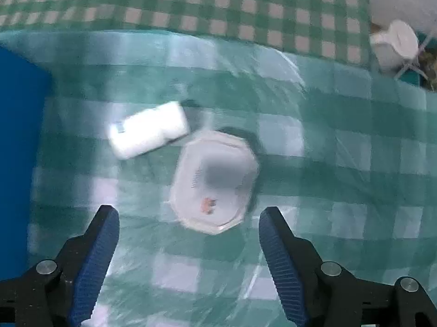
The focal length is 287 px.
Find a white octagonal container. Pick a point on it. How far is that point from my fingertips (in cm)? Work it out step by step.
Where the fingertips would meet: at (190, 219), depth ~ 12.9 cm
White octagonal container: at (213, 183), depth ~ 18.6 cm
Ahead = object depth - fingertip depth = 18.6 - 12.9 = 5.7 cm
Right of the fingertips ~ 1.6 cm
Down from the fingertips ~ -0.8 cm
Total distance = sqrt(ahead**2 + right**2 + down**2) = sqrt(5.7**2 + 1.6**2 + (-0.8)**2) = 6.0 cm
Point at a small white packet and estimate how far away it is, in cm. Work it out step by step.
Position in the image: (150, 129)
Edge pixels: (110, 144), (185, 116)
Apparent size = sqrt((185 - 110)**2 + (144 - 116)**2) = 80 px
Physical size ~ 5.3 cm
Depth = focal length * physical size / apparent size = 287 * 5.3 / 80 = 19.0 cm
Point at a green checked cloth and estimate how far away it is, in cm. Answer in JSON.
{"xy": [247, 304], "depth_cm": 19.9}
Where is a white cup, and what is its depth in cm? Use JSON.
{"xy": [395, 44], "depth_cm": 63.1}
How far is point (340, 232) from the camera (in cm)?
19.7
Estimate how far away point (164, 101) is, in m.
0.211
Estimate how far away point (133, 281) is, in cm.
20.5
